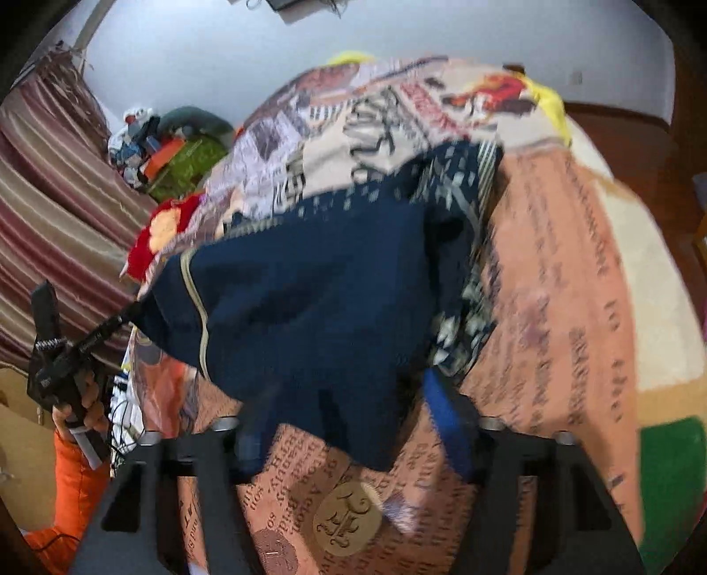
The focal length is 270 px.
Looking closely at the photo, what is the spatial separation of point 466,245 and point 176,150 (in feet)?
5.77

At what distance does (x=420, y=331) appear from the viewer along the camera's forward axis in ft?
0.46

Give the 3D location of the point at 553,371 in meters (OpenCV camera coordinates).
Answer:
(0.109, 0.040, 0.117)

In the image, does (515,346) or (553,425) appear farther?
(515,346)

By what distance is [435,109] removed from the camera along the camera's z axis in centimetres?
33.2

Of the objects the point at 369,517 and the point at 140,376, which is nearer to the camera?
the point at 369,517

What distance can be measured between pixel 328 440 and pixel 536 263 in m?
0.18

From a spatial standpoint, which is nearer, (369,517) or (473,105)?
(369,517)

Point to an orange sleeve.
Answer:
(75, 477)

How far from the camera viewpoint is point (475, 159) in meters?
0.18

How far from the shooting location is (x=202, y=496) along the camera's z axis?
0.04 metres

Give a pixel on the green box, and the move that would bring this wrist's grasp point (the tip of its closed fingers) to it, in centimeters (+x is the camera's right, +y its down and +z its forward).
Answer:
(190, 163), offset (-100.8, -85.3, 114.6)

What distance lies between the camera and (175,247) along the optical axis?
0.48 meters

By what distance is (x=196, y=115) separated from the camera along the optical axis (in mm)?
1154

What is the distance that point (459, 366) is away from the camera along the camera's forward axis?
14.6cm

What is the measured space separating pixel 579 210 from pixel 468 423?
0.664 feet

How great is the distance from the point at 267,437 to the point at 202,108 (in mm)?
1963

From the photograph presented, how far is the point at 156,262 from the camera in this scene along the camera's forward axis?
46.2cm

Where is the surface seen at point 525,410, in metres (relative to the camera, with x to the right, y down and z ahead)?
(0.086, 0.056, 0.109)
